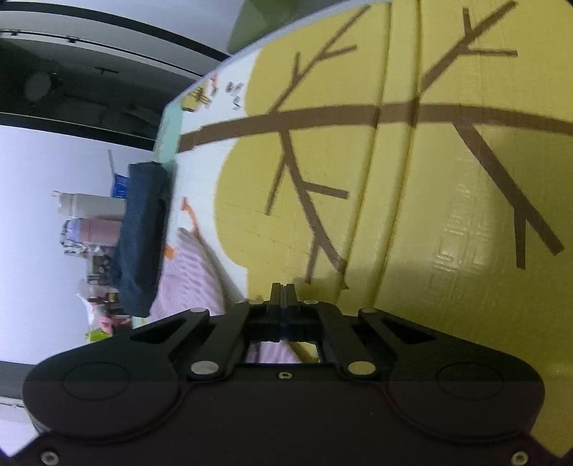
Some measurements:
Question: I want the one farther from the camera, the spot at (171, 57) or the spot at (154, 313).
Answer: The spot at (171, 57)

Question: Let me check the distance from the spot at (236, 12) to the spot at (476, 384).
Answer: 1698 millimetres

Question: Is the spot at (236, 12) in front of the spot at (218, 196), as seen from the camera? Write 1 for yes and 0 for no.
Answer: 0

